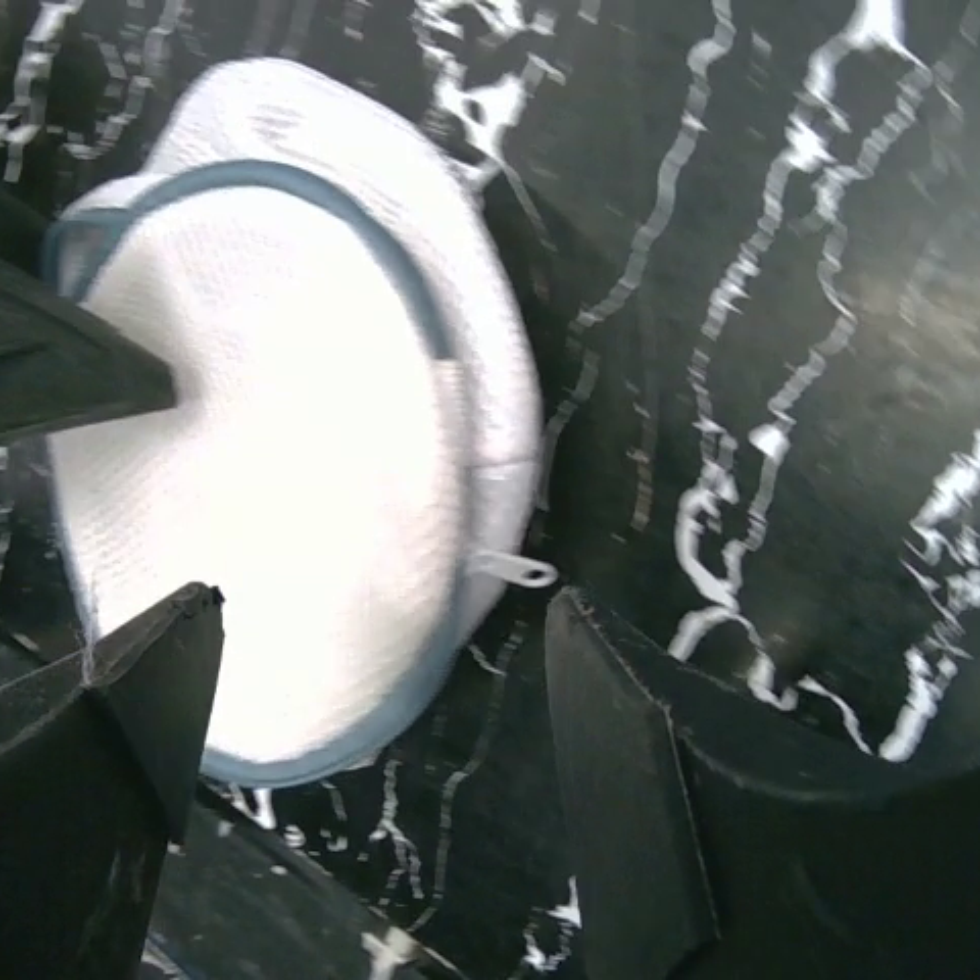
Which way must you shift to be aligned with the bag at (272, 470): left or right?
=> left
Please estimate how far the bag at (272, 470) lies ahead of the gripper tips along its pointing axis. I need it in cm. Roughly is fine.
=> 7 centimetres
